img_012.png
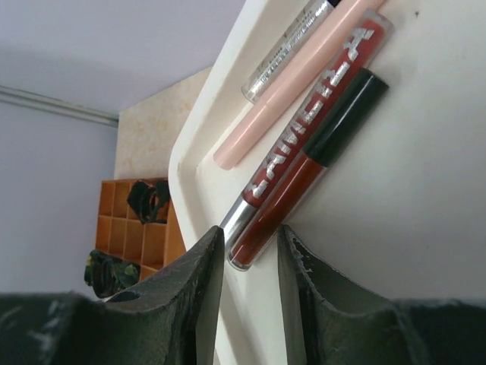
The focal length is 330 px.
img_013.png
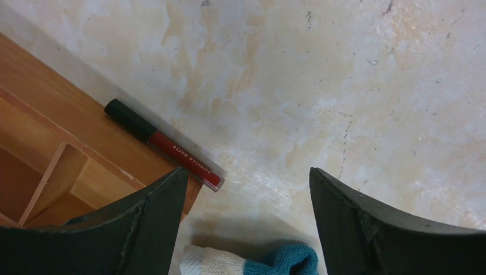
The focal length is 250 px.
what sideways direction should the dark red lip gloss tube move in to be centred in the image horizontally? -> right
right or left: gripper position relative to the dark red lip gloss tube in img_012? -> left
